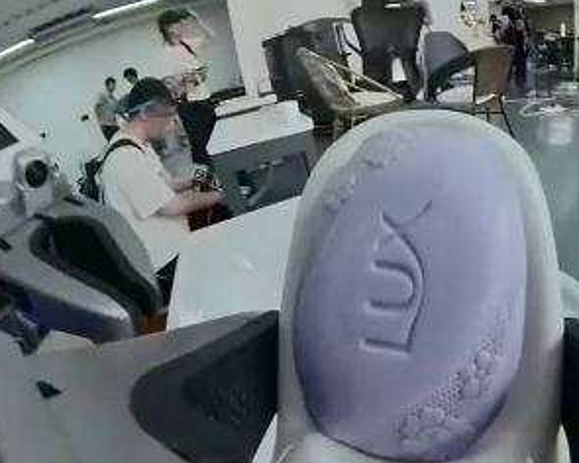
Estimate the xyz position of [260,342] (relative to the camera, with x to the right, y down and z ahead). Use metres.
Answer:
(-0.009, 0.029, 0.082)

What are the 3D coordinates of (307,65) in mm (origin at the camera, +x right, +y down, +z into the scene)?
(35, -710, 1206)

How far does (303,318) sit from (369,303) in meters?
0.020

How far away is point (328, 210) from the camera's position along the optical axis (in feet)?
0.263

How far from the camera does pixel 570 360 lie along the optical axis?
1.95 inches

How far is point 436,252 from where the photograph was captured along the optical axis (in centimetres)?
6.2

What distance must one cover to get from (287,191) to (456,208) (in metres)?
1.442

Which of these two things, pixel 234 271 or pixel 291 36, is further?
pixel 291 36

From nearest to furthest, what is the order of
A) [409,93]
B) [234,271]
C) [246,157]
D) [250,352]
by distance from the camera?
[250,352] < [234,271] < [246,157] < [409,93]

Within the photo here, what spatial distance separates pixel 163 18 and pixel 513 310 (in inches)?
116.36

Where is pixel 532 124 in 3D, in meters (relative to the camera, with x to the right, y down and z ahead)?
(1.877, -0.828, 1.708)

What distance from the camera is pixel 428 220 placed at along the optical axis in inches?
2.52

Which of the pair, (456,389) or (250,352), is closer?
(456,389)

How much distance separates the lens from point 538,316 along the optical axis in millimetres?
54

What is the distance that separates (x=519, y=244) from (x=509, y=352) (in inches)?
1.02

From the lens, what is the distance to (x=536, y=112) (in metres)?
1.895

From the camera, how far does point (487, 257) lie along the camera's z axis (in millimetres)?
56

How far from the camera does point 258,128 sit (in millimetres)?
1292

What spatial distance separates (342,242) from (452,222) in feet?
0.090

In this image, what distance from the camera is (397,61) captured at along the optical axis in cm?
173.3

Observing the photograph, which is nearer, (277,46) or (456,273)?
(456,273)

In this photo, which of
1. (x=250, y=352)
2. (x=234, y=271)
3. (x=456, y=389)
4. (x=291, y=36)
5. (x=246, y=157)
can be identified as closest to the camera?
(x=456, y=389)

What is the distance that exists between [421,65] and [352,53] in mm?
850
